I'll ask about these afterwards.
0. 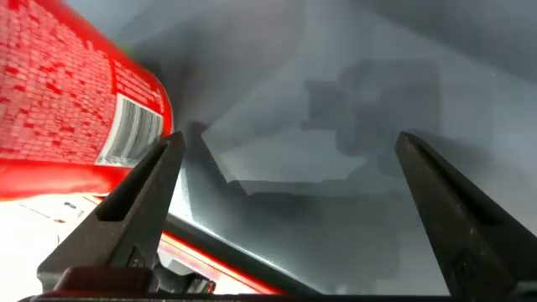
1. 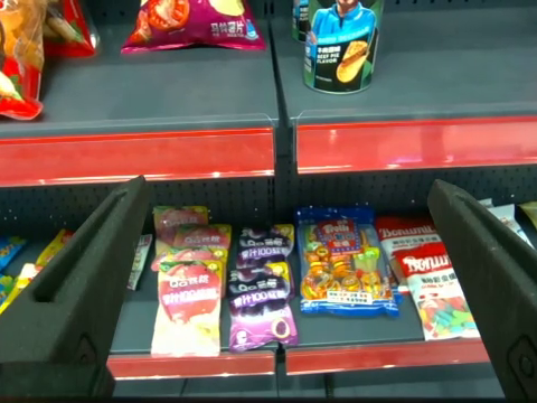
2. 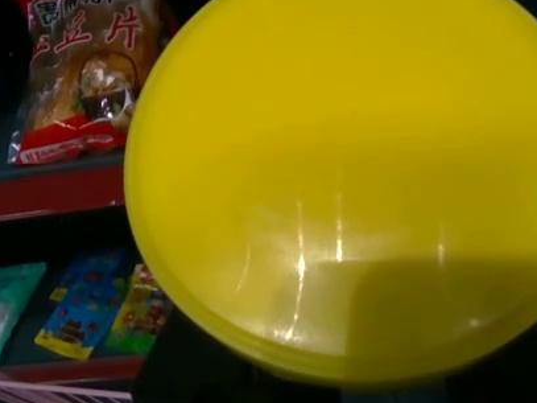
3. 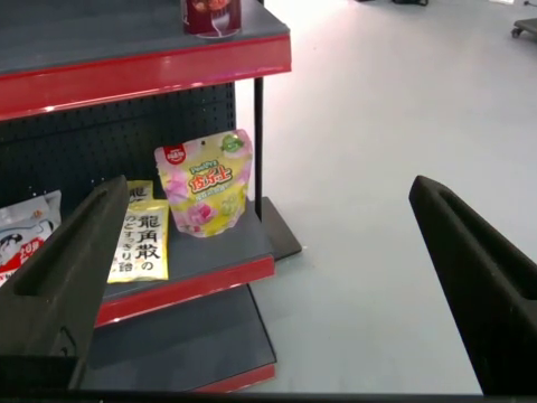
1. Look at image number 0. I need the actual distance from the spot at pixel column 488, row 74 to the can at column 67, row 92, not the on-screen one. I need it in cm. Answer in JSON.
{"value_cm": 18.1}
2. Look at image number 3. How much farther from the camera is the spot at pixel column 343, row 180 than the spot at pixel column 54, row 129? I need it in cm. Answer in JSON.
{"value_cm": 97.9}
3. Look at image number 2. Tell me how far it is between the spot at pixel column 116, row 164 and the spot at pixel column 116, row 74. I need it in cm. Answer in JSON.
{"value_cm": 9.4}
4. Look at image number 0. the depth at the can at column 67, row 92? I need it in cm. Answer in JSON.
{"value_cm": 7.3}
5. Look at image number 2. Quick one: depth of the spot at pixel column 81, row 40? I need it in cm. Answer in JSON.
{"value_cm": 47.8}
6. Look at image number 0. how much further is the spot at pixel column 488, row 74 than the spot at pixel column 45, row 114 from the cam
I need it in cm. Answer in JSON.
{"value_cm": 7.2}
